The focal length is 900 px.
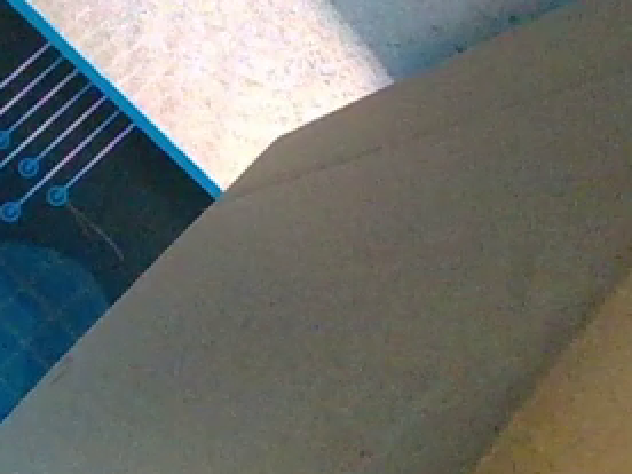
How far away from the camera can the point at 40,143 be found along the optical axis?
2.566 feet

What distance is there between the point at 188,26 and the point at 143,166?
294 millimetres

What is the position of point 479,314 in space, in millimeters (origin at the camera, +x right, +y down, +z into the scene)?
(24, 11, 136)

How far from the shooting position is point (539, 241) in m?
0.145

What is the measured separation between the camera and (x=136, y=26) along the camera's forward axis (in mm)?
582

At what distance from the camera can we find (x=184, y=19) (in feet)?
1.701

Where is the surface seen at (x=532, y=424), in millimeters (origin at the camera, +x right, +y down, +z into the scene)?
(25, 22, 111)

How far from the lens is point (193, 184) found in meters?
0.805

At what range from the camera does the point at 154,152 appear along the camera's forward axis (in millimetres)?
803

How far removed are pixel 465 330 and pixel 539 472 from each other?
0.028m

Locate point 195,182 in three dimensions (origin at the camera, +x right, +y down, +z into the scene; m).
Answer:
(-0.110, -0.050, 0.806)

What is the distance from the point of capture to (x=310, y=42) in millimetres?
431

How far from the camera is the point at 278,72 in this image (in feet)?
1.586

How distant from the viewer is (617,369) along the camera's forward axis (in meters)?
0.120
